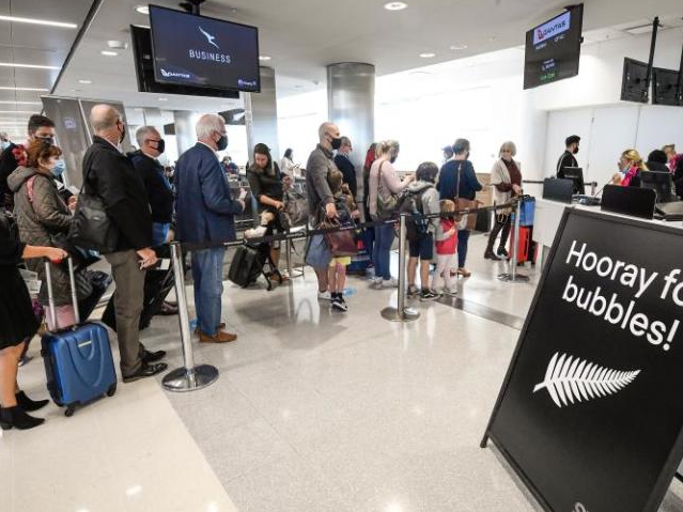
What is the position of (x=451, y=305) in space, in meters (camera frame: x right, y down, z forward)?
(1.08, 0.48, 4.26)

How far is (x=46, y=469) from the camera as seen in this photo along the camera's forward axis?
6.77ft

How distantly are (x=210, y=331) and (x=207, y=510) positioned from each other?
1.77m

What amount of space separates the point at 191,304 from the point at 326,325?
152 cm

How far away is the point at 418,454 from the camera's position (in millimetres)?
2151

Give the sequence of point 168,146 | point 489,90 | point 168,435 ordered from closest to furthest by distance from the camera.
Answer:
point 168,435
point 489,90
point 168,146

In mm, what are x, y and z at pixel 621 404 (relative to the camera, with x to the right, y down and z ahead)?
(923, 490, 1452)

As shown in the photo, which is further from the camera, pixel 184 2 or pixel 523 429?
pixel 184 2

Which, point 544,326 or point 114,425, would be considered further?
point 114,425

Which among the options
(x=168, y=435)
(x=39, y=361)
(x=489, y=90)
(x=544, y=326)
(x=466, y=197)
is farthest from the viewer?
(x=489, y=90)

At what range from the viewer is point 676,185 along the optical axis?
5.98m

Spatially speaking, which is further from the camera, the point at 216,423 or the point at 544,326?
the point at 216,423

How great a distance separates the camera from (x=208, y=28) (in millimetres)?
4093

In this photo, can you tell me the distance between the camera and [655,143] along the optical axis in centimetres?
771

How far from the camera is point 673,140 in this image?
7487mm

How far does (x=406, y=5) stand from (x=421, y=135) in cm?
785

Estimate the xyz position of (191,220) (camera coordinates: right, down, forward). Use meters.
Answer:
(-1.15, -0.27, 3.16)

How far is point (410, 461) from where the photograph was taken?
6.92 ft

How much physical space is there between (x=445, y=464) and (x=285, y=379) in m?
1.21

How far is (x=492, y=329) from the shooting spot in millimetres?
3685

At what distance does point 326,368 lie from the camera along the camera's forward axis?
3.03 metres

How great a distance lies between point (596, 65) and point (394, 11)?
5.37 m

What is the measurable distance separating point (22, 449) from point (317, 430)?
1589 mm
